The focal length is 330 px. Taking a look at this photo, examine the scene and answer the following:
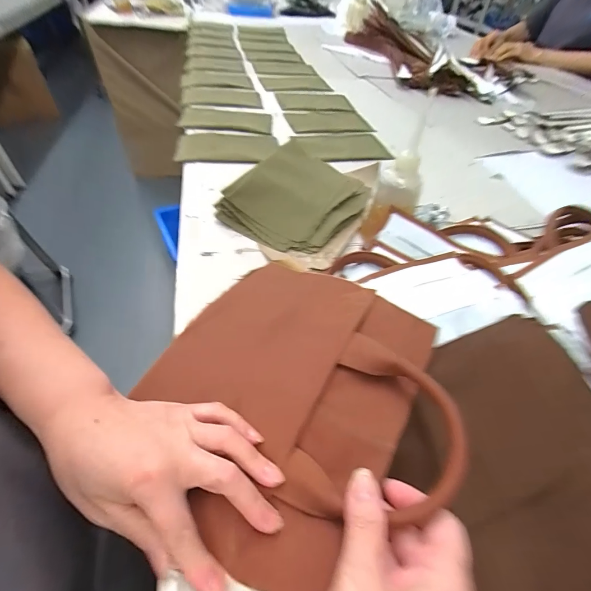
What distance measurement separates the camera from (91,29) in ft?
5.270

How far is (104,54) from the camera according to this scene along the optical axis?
67.68 inches

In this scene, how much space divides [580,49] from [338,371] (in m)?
1.583

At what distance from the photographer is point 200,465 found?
218 millimetres

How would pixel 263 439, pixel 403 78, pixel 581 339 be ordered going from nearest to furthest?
pixel 263 439, pixel 581 339, pixel 403 78

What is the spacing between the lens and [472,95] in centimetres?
91.6

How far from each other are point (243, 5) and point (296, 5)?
0.295 metres

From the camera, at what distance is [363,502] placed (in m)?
0.199

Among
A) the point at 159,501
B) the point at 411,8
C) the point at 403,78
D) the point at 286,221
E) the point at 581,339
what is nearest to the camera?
the point at 159,501

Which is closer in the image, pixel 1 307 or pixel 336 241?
pixel 1 307

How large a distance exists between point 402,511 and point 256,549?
101mm

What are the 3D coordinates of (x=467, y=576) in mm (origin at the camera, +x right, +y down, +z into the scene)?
(88, 143, 167)

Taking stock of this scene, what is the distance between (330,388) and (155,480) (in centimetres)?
13.9

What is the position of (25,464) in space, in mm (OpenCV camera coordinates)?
(-176, 110, 213)

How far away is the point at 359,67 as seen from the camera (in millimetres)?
1230

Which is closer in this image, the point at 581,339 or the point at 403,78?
the point at 581,339

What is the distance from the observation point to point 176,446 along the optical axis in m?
0.225

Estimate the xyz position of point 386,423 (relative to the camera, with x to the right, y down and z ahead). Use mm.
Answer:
(70, 98, 251)

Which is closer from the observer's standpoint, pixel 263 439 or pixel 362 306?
pixel 263 439

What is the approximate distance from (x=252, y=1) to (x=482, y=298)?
6.850ft

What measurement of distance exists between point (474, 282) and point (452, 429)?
19.1 cm

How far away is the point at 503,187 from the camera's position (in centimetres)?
58.9

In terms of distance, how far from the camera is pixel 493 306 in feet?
1.092
